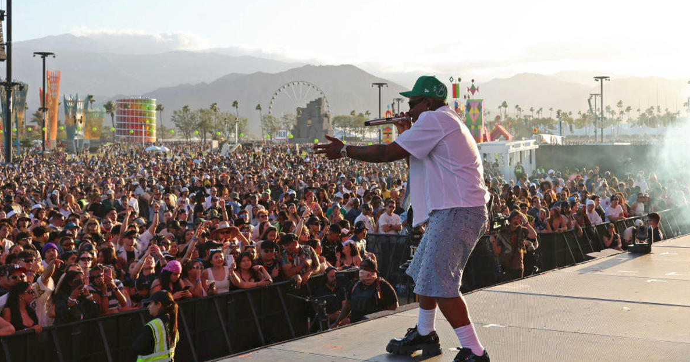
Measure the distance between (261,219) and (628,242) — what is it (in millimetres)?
6102

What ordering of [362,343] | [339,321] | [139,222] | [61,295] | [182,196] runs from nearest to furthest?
[362,343] → [61,295] → [339,321] → [139,222] → [182,196]

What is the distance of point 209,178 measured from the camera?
23.1 meters

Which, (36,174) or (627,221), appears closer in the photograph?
(627,221)

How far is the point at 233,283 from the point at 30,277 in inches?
80.3

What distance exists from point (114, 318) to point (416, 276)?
312 centimetres

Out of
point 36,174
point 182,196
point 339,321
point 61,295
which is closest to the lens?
point 61,295

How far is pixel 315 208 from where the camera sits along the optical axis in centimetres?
1359

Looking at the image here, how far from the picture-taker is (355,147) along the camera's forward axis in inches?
161

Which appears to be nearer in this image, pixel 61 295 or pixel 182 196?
pixel 61 295

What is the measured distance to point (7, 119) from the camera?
1174 inches

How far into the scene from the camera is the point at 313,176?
26.4 meters

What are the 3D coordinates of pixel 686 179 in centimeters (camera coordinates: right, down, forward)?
(1220, -6, 2590)

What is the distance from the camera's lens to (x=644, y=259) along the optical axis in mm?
9745

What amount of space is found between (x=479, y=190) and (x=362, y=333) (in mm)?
1703

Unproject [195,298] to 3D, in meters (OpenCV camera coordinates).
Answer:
(-1.44, 1.13, 6.96)

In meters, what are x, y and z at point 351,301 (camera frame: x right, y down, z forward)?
(0.07, 1.23, 7.40)

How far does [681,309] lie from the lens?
20.2 ft

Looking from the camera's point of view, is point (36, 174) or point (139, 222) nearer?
point (139, 222)

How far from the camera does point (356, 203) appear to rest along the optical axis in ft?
47.8

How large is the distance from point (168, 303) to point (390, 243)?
23.4ft

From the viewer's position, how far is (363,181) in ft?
75.1

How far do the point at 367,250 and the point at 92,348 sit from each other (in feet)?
22.2
